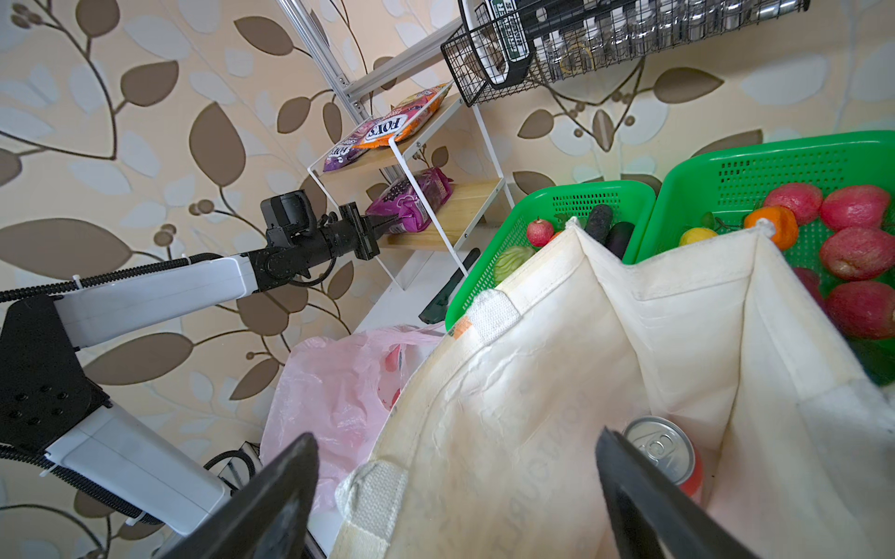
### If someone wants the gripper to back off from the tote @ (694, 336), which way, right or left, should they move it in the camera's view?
left

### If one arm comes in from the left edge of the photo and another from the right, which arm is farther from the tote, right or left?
left

